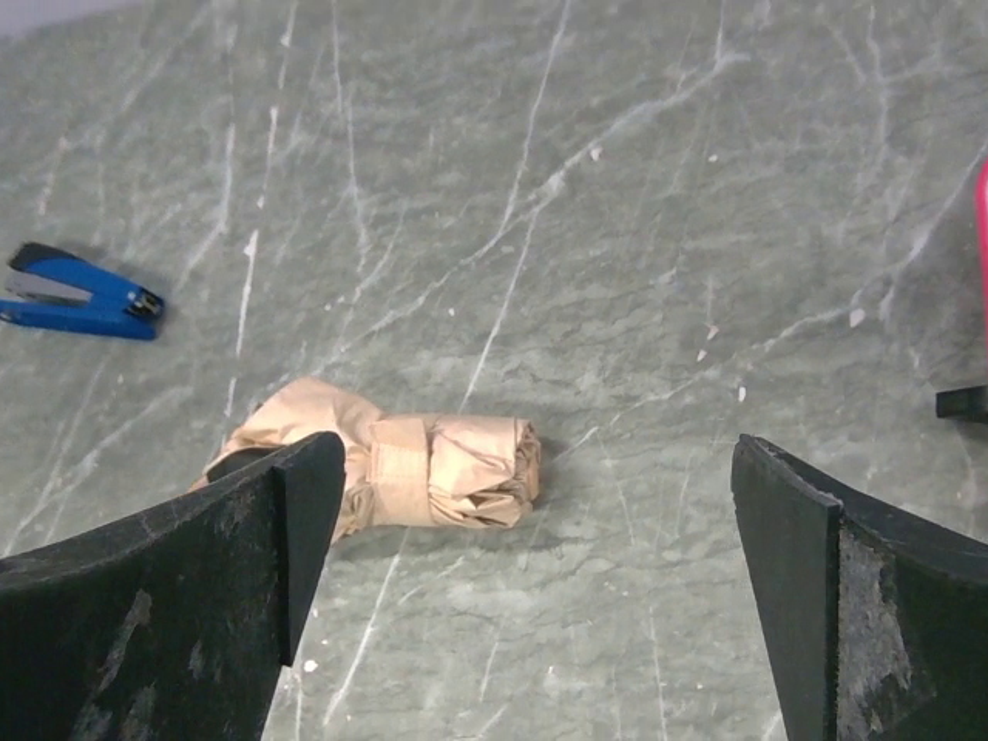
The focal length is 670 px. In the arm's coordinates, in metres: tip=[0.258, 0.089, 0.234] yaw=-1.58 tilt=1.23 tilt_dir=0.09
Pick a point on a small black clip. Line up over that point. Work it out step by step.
Small black clip: at (968, 405)
Where the gripper would land: (659, 542)
Offset right in the picture: about 0.152 m
Offset up in the picture: about 0.057 m
Picture right, in the arm's axes = (cos(yaw), sin(yaw)) = (cos(-1.58), sin(-1.58)) = (-0.009, -1.000)
Picture up, in the arm's axes = (-sin(yaw), cos(yaw)) = (1.000, -0.009)
Move = offset right * picture right + offset up * picture up = 0.152 * (-0.009, -1.000) + 0.057 * (1.000, -0.009) = (0.056, -0.153) m
Goal = tip + move = (0.258, 0.089) + (0.056, -0.153) = (0.314, -0.064) m
Distance to move = sqrt(0.056^2 + (-0.153)^2) = 0.163 m
Lined up already (within 0.02 m)? 0.163 >= 0.02, so no
